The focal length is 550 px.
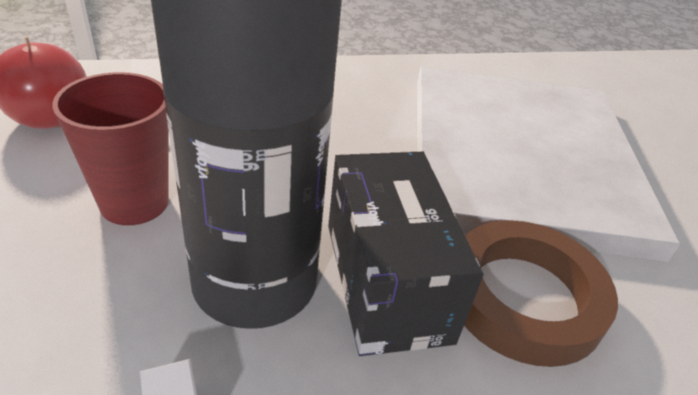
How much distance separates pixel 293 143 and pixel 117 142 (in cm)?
14.9

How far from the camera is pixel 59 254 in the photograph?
390mm

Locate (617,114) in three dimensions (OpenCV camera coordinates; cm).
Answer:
(29.9, -9.2, 61.5)

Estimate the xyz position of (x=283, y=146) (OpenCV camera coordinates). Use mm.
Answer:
(-32, -25, 270)

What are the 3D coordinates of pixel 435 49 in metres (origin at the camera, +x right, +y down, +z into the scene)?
(0.378, -0.650, 2.434)

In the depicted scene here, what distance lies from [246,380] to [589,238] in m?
0.281

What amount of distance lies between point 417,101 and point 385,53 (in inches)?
72.80

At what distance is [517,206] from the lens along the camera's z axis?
0.445m

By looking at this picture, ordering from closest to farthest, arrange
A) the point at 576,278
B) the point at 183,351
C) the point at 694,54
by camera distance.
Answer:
the point at 183,351, the point at 576,278, the point at 694,54

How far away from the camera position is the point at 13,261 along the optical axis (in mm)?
382

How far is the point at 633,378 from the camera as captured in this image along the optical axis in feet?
1.174

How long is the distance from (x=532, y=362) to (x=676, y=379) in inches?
3.78

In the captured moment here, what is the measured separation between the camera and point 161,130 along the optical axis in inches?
14.94

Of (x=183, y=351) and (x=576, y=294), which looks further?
(x=576, y=294)

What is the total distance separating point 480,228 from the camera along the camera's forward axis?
41.7 cm

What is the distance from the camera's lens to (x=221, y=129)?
25.8cm

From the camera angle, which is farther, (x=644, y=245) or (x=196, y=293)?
(x=644, y=245)

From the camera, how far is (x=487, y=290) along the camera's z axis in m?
0.371

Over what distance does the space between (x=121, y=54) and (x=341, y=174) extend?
2.039 m

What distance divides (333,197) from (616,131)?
12.45 inches

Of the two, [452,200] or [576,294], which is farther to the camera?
[452,200]

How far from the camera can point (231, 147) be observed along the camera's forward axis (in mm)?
264

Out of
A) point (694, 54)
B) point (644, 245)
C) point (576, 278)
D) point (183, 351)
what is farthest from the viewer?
point (694, 54)
